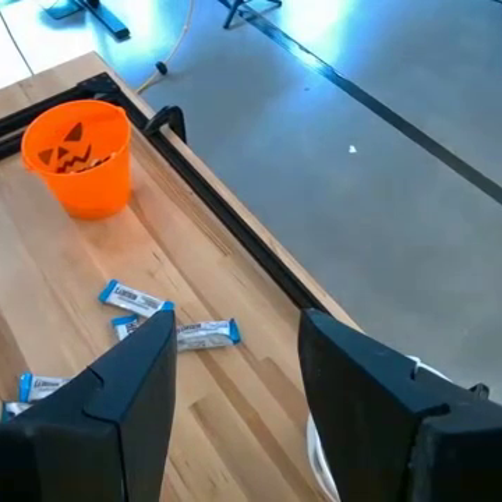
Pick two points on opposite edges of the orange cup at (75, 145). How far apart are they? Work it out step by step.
True span ≈ 16.8 cm
Endpoints: (75, 101), (75, 216)
Span in pixels = 216 − 101 = 115 px
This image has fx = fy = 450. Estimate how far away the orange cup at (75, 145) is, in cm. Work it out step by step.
Depth = focal length × true span / span in pixels = 450 × 16.8 / 115 = 65.7 cm
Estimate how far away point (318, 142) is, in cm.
196.9
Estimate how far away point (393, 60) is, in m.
2.268
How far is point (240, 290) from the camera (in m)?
0.597
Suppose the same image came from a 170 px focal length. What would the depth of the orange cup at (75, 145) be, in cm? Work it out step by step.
Depth = focal length × true span / span in pixels = 170 × 16.8 / 115 = 24.8 cm
